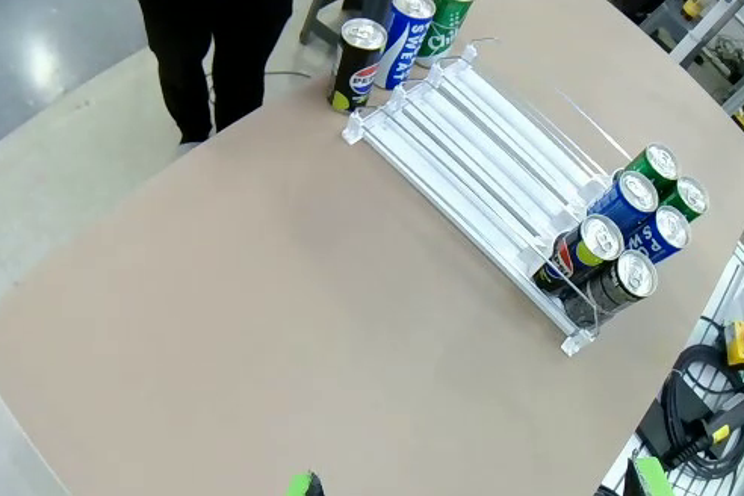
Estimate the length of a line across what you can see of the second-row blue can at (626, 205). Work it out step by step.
Actual span ≈ 5.3 cm
Edges: (609, 187), (643, 222)
Span in pixels = √((643 - 609)² + (222 - 187)²) = 49 px
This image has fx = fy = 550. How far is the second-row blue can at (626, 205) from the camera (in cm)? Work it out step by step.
Distance = focal length × actual span / span in pixels = 550 × 5.3 / 49 = 59.5 cm
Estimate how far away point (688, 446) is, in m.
0.785
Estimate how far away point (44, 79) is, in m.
1.418
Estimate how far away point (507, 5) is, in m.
0.820
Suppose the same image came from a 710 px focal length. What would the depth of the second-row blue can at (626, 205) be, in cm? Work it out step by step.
Distance = focal length × actual span / span in pixels = 710 × 5.3 / 49 = 76.8 cm
